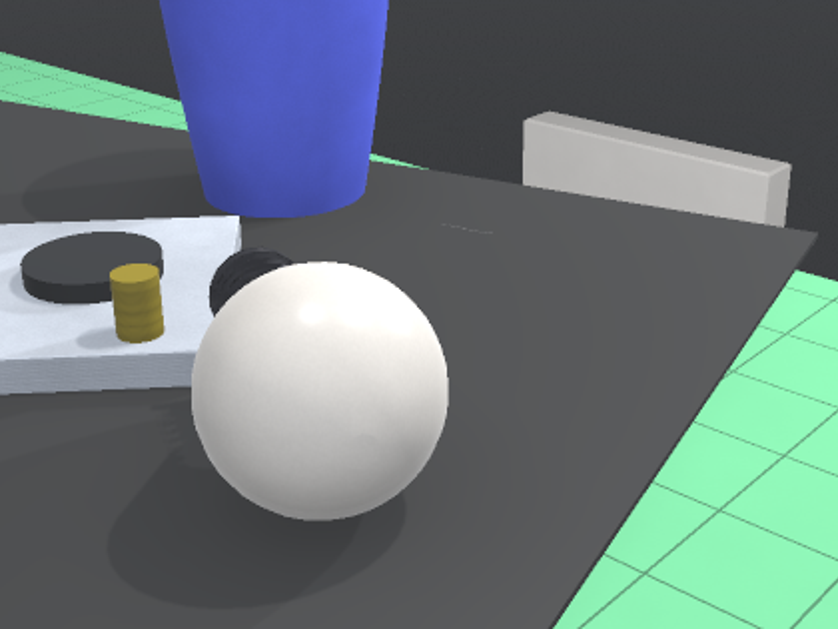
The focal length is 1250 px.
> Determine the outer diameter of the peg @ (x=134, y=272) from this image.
1.3 cm
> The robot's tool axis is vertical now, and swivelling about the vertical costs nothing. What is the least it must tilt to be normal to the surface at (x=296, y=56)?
83 deg
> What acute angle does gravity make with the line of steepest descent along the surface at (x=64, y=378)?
0 deg
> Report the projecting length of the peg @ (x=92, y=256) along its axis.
0.6 cm
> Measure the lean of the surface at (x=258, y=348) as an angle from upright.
43 deg
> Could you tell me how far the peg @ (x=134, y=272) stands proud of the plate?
1.8 cm
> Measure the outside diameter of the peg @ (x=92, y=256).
4.3 cm
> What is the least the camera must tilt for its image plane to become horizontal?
65 deg
